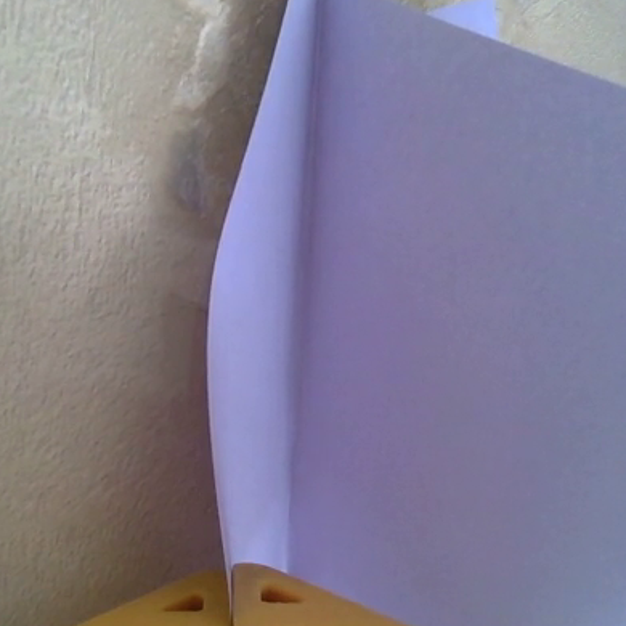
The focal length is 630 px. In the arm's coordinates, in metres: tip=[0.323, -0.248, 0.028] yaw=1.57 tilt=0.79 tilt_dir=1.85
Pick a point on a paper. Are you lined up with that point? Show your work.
Paper: pixel (477, 326)
Spot straight below the gripper: (180, 565)
Error right in the image ≈ 0.036 m
Error up in the image ≈ 0.039 m
Image right, in the arm's axes = (cos(yaw), sin(yaw)) = (cos(1.57), sin(1.57)) = (0.001, 1.000)
Image up, in the arm's axes = (-sin(yaw), cos(yaw)) = (-1.000, 0.001)
Move = error right · image right + error up · image up = 0.036 · (0.001, 1.000) + 0.039 · (-1.000, 0.001) = (-0.039, 0.036) m
Goal = tip + move = (0.323, -0.248) + (-0.039, 0.036) = (0.284, -0.212) m
Length of the move = √((-0.039)² + 0.036²) = 0.053 m
Lined up (within 0.02 m)? 0.053 ≥ 0.02, so no
